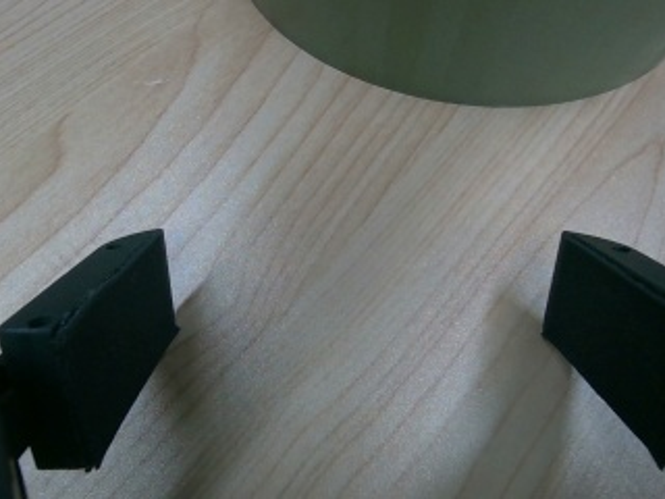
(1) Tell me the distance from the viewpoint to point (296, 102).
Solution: ~12.9 cm
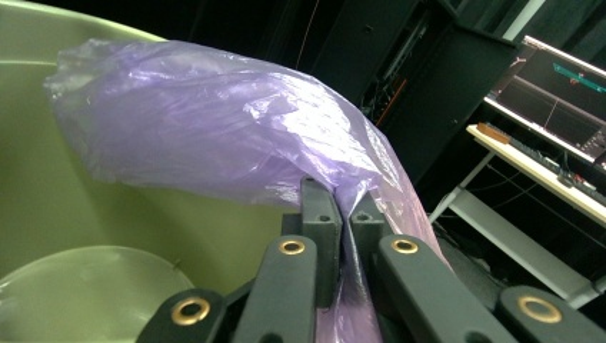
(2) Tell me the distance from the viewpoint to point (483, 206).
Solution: ~175.5 cm
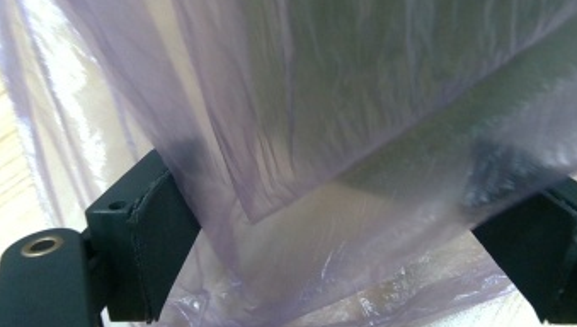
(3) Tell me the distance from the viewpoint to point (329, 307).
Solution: ~10.0 cm
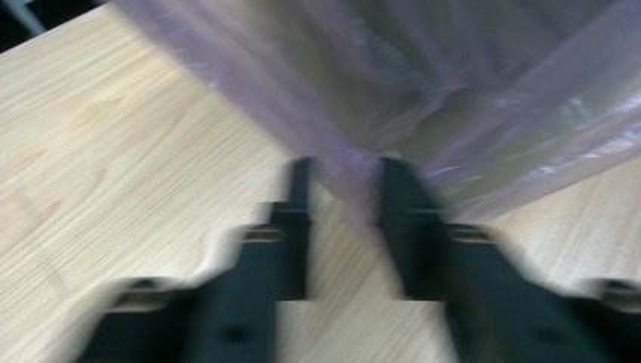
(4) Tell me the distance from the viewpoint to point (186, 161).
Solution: ~21.7 cm
